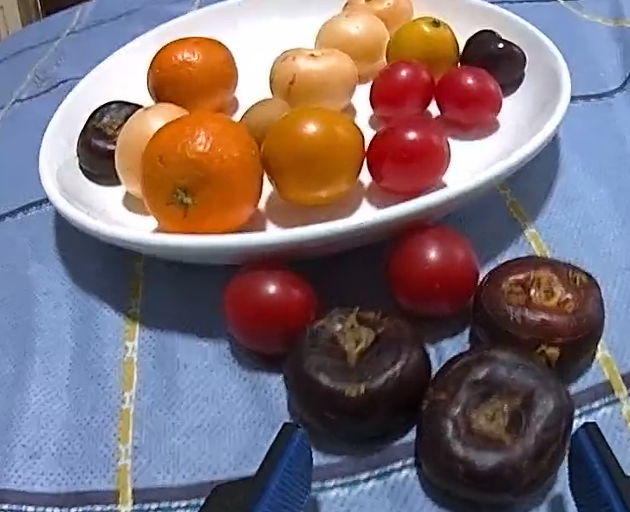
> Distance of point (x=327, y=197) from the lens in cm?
19.2 cm
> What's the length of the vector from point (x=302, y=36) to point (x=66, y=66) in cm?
23.4 cm
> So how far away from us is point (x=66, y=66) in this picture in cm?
41.8 cm
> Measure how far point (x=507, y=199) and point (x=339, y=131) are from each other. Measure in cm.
7.7 cm
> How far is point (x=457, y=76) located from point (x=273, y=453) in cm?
18.1 cm
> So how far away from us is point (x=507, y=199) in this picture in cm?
21.0 cm
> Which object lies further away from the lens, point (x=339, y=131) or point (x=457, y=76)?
Point (x=457, y=76)
